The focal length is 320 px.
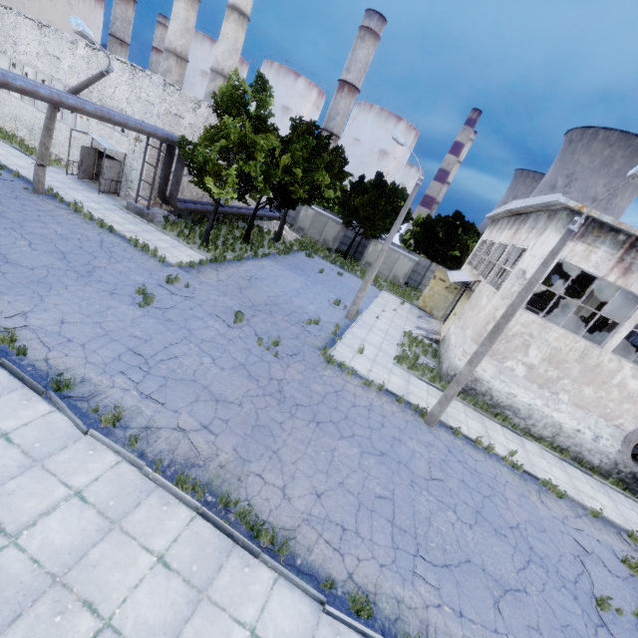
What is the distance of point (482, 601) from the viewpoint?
24.5 feet

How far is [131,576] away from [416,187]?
59.8 ft

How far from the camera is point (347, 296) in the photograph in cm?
2427

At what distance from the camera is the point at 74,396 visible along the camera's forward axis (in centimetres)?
758

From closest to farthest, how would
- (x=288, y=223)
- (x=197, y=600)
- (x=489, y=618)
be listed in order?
(x=197, y=600) < (x=489, y=618) < (x=288, y=223)

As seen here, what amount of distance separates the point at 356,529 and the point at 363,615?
5.79 ft

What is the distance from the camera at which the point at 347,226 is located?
34.5 m

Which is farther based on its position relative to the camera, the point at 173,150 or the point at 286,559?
the point at 173,150

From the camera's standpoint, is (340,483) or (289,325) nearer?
(340,483)

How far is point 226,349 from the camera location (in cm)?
1192

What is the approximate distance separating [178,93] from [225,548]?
24668 millimetres

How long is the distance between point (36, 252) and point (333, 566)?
14659mm

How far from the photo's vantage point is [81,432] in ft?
22.9

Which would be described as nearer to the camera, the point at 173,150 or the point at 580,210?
the point at 580,210

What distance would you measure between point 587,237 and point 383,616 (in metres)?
15.5

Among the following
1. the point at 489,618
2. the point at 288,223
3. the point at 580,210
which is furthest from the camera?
the point at 288,223

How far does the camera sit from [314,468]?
8.81 m

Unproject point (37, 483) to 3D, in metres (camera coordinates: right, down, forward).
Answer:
(-5.16, 3.02, 5.84)

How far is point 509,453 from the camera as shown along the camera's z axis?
539 inches

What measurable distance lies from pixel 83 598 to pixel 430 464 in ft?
31.7

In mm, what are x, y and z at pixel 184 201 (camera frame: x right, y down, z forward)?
(-10055, -8784, 23922)

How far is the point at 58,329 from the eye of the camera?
932 centimetres

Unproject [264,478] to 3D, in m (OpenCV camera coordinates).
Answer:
(-1.34, 3.95, 7.88)
